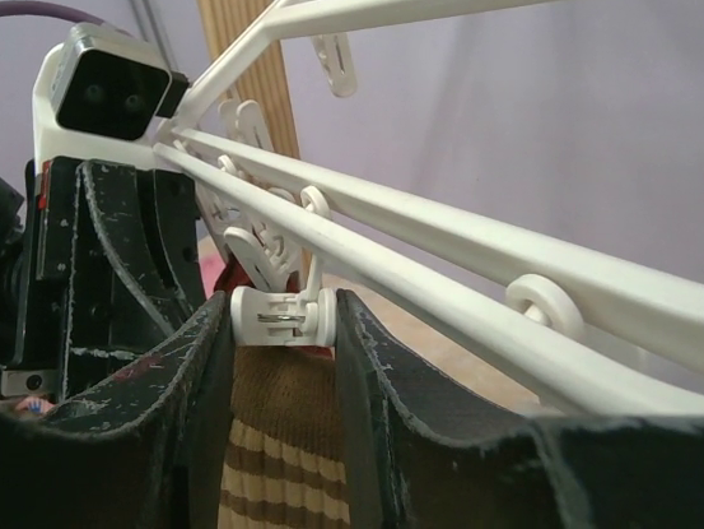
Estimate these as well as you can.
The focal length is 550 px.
**How big is the gap between the gripper tips and the cream-and-brown banded sock in cm? Roughly is fine. Spell it out.**
Six centimetres

**Tell me how far into the scene the white clip near (279, 319) sits, measured from the camera. In cm, please. Roughly is fine. Spell it out.**
Fifteen centimetres

